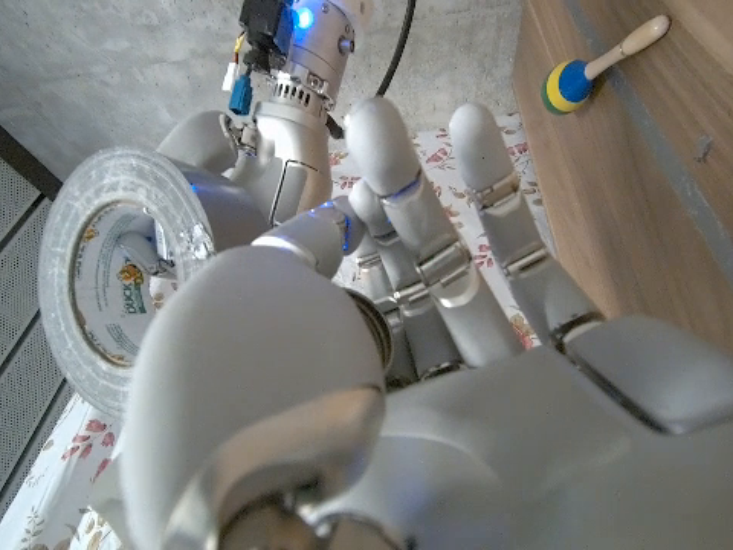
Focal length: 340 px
- Give me the direct distance from the roll at [118, 291] to the spot at [574, 93].
- 50.3 cm
- How far back from the lens is the roll at [118, 291]?
- 19.3 cm
- Please determine whether the spot at [300, 197] is closer to the camera than the spot at [574, 93]. (Y/N)
- Y
- Estimate, in the real 3D scene, the distance from the spot at [66, 148] to the maraca at [567, 83].
- 142.1 cm
